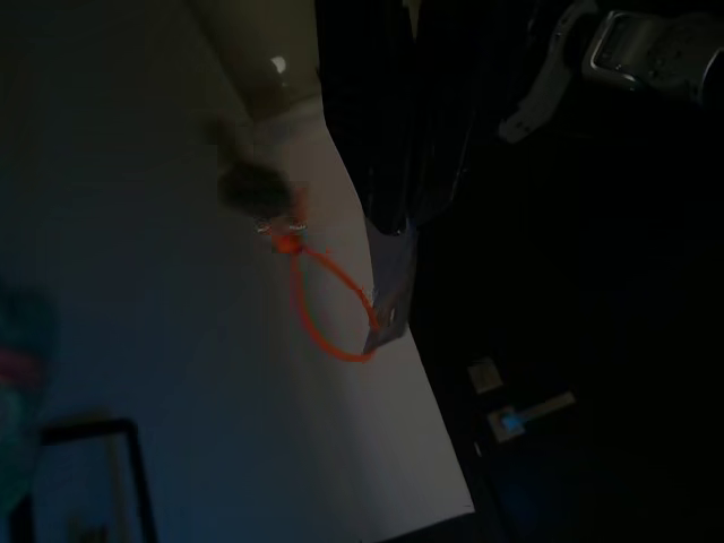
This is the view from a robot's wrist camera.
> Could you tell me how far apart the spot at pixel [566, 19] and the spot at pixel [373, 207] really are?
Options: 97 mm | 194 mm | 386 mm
386 mm
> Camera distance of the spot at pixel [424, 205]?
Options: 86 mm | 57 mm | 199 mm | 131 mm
86 mm
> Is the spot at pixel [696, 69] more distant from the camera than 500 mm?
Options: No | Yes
No
